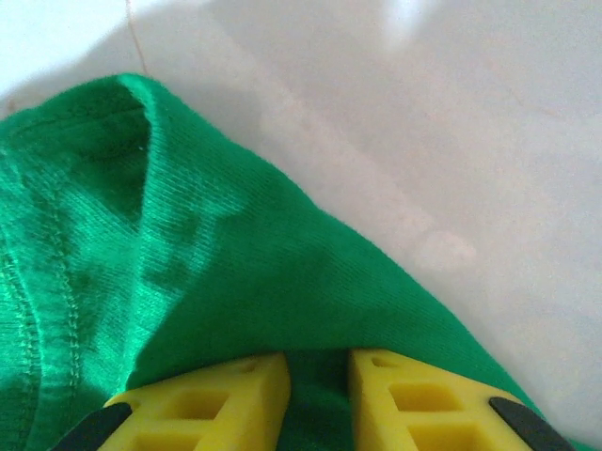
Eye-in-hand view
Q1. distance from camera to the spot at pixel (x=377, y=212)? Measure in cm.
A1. ~9.1 centimeters

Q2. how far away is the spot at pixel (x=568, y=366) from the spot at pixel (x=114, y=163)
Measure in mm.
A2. ~149 millimeters

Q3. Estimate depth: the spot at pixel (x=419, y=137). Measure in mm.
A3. ~89 millimeters

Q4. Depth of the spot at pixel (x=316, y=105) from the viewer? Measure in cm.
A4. ~8.1 centimeters

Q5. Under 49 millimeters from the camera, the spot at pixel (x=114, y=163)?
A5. no

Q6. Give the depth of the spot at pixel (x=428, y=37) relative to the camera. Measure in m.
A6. ~0.085 meters

